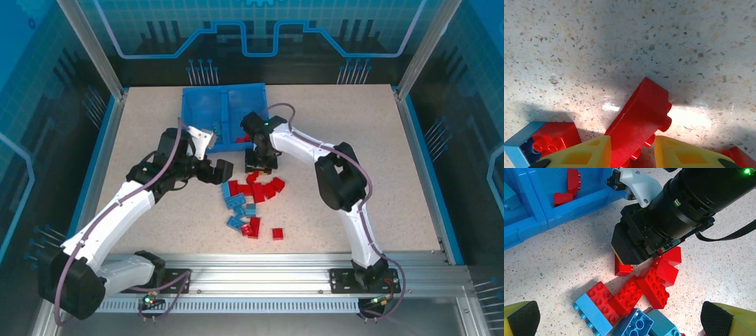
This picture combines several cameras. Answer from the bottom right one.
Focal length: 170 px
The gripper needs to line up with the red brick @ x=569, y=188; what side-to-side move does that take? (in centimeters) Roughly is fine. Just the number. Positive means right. -9
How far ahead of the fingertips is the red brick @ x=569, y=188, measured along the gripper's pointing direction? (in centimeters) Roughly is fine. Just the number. 25
